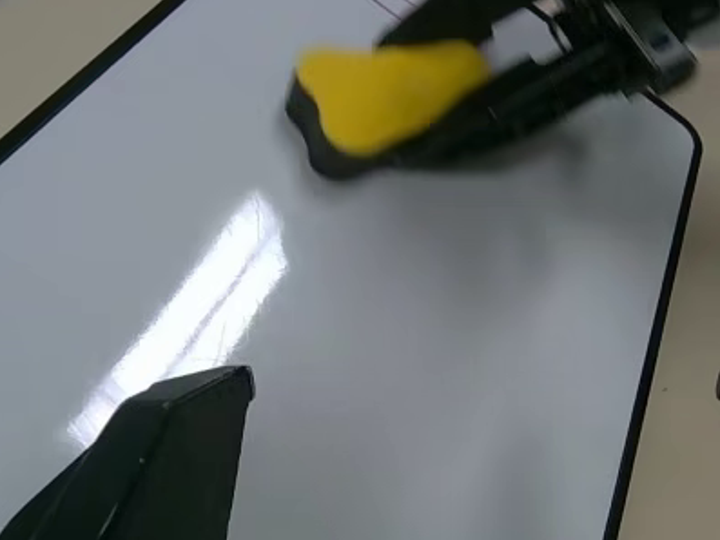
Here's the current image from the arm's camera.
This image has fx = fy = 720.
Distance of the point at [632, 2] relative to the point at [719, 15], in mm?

roughly 26mm

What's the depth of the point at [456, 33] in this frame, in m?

About 0.228m from the camera.

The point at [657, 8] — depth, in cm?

20.7cm or so.

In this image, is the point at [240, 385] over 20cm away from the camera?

Nope.

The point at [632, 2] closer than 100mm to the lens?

Nope.

